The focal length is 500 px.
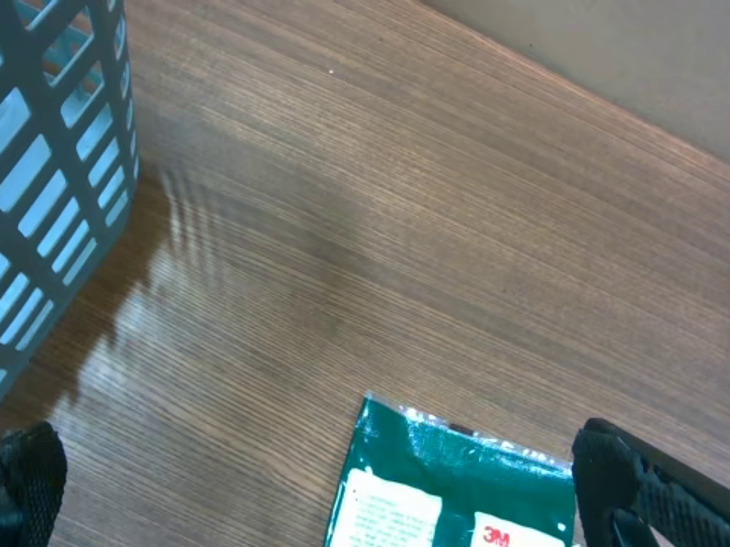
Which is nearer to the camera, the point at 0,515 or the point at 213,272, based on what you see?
the point at 0,515

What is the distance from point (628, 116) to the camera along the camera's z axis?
43.4cm

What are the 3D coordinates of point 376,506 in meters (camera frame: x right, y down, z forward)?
(0.006, 0.127, 0.269)

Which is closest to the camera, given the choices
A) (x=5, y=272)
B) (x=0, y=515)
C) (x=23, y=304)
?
(x=0, y=515)

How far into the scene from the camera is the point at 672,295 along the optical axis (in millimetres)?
379

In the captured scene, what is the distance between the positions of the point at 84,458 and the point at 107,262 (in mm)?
113

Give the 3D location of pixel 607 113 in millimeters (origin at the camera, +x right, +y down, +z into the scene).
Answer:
(202, -134, 430)

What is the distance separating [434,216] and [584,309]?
0.404ft

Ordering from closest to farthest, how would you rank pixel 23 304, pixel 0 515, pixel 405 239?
pixel 0 515, pixel 23 304, pixel 405 239

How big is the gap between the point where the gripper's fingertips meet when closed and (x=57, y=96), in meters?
0.143

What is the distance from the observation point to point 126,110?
0.213 meters

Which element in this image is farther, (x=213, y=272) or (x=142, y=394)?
(x=213, y=272)

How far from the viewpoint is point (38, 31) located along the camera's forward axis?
5.23 inches

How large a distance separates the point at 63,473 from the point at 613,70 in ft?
1.525

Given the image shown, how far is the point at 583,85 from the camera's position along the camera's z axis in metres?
0.435

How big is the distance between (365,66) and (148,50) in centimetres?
16.5

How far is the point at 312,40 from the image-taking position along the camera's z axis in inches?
15.26

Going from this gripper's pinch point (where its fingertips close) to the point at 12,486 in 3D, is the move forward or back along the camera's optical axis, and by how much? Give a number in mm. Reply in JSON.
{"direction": "back", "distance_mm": 22}

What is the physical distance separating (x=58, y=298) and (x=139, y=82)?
18.3 cm

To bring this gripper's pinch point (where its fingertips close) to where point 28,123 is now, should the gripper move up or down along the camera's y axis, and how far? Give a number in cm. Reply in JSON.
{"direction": "up", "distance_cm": 8.1}

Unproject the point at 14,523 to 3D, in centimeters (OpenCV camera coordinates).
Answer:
(-5.7, 4.1, 7.5)

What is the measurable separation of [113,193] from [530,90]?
1.109 feet

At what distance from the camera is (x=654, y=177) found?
41.6 centimetres

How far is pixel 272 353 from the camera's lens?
11.62 inches

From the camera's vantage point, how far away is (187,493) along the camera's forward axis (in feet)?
0.846

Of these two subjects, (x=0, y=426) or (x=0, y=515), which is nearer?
(x=0, y=515)

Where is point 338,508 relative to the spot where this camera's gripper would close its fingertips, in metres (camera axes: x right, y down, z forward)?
(-0.006, 0.094, 0.172)
